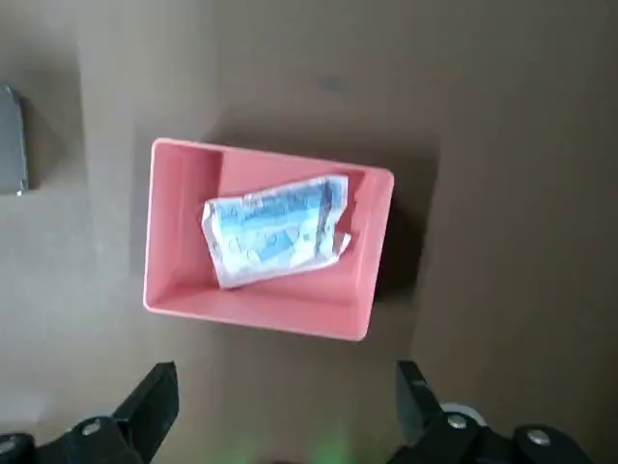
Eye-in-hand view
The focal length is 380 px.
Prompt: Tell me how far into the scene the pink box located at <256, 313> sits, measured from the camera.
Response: 55.9 cm

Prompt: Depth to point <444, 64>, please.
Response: 55.5 cm

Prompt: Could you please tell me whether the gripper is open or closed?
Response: It is open

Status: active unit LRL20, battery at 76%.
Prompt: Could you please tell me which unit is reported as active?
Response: The active unit is LRL20.

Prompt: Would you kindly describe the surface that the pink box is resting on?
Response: A smooth, greyish-brown surface

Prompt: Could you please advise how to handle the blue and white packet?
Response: Grip it gently to avoid tearing

